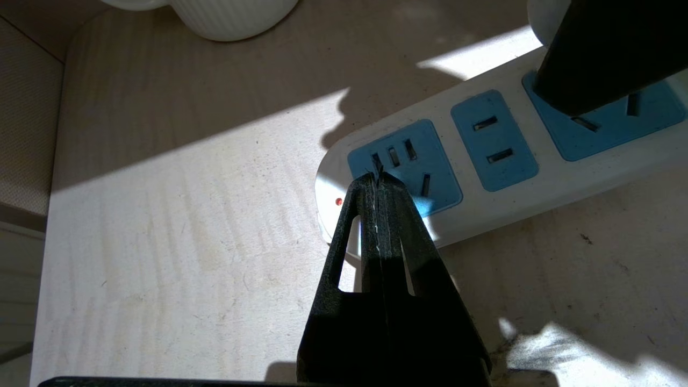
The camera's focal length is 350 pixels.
How much distance separates the camera from the white power strip at (510, 199)?
Answer: 11.4 centimetres
The surface at (232, 123) closer than 47 centimetres to the lens?
Answer: yes
I'd like the distance from the camera to the surface at (475, 125).
Answer: 12.1 centimetres
For this image, is the surface at (199, 309) less than 29 centimetres away from the camera?
Answer: yes
Camera-to-surface at (515, 98) range?
Answer: 11.8 centimetres
Determine whether the surface at (368, 168) is positioned at a distance of less than 7.5 centimetres from the camera.
Answer: no
